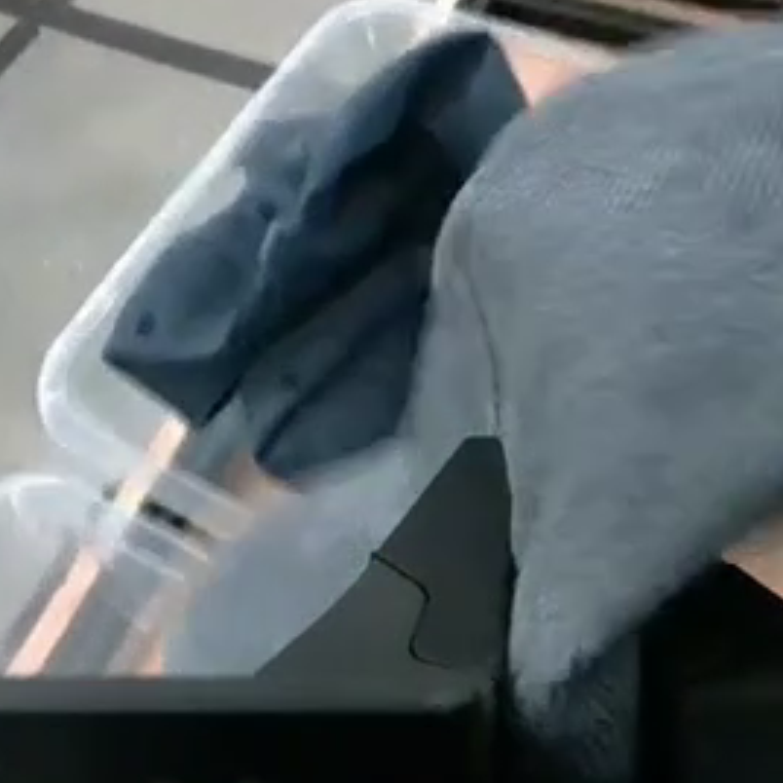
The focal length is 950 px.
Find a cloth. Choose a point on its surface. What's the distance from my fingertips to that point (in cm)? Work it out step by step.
Where the fingertips would meet: at (535, 492), depth: about 11.0 cm
Cloth: at (270, 319), depth: about 34.8 cm
Forward = object depth - fingertip depth = 34.8 - 11.0 = 23.8 cm
Right of the fingertips: about -7.5 cm
Down from the fingertips: about -2.2 cm
Distance = sqrt(forward^2 + right^2 + down^2) = sqrt(23.8^2 + (-7.5)^2 + (-2.2)^2) = 25.1 cm
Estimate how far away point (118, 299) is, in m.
0.370
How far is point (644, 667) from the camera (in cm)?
6.4
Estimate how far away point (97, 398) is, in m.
0.358
